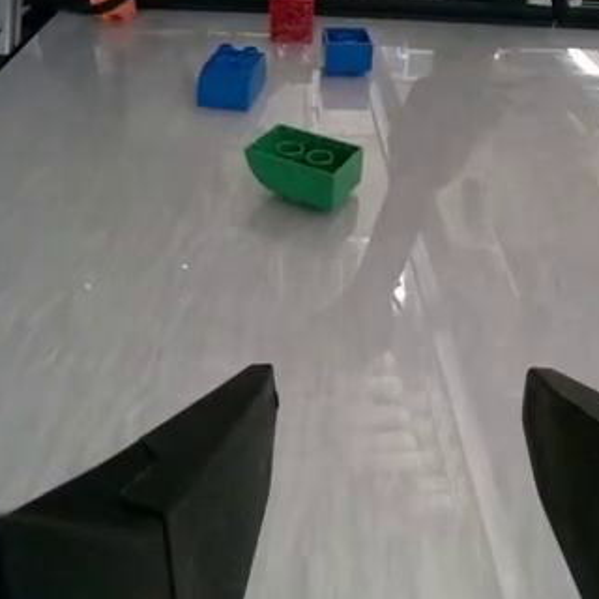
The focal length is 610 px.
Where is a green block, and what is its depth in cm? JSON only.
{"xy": [304, 163], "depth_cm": 28.0}
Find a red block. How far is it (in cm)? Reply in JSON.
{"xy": [289, 12], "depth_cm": 45.1}
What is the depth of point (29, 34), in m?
0.448
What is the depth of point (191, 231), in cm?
27.5
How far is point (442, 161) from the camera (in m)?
0.337
